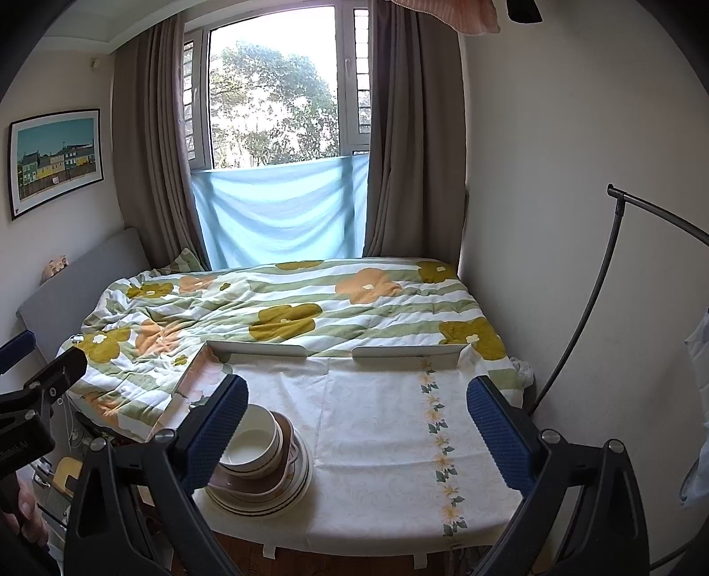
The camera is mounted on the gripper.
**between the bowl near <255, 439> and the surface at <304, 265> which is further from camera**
surface at <304, 265>

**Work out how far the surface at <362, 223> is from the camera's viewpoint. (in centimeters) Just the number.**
162.6

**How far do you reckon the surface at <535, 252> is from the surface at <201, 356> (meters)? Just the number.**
1.064

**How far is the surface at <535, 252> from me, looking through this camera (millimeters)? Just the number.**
794

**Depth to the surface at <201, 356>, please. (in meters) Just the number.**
0.556

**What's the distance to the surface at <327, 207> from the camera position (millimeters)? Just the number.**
1573

